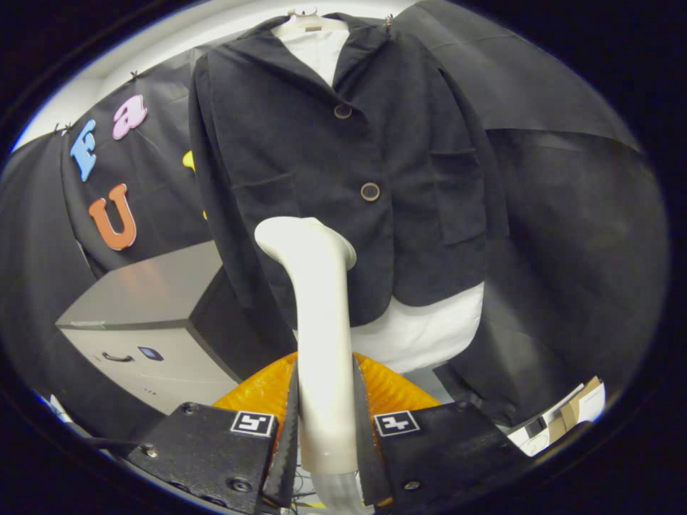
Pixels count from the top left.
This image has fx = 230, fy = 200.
Question: From this vantage point, how far off is the steamer?
Answer: 0.119 meters

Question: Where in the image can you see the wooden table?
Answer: wooden table not found

Question: Between the surface at (204,141) and the jacket seen at (339,164), how far is it?
Answer: 0.206 meters

Question: Can you tell how far the surface at (413,257) is from the camera?
Answer: 0.311 meters

Question: Where in the image do you see a grey cabinet, and how far from the camera (in meters)?
Answer: (142,315), 0.219 meters

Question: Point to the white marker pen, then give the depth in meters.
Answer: not in view

Question: So how far away from us is the surface at (416,247) in this picture?
Answer: 0.308 meters

